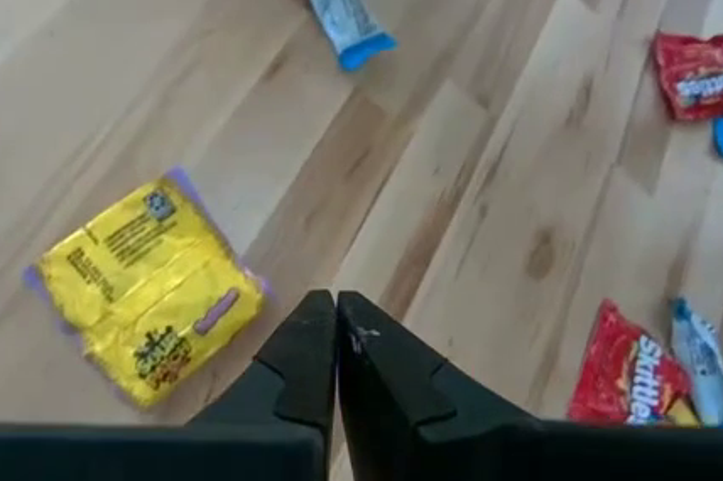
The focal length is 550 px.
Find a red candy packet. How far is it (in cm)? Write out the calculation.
Position in the image: (696, 61)
Endpoints: (691, 38), (708, 119)
Apparent size = sqrt((708 - 691)^2 + (119 - 38)^2) = 83 px
Real size: about 6.6 cm
Distance = focal length * real size / apparent size = 550 * 6.6 / 83 = 43.7 cm
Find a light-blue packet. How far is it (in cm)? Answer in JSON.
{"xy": [358, 36], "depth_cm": 29.6}
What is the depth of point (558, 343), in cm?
31.8
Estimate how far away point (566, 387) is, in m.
0.313
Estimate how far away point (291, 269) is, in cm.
26.5
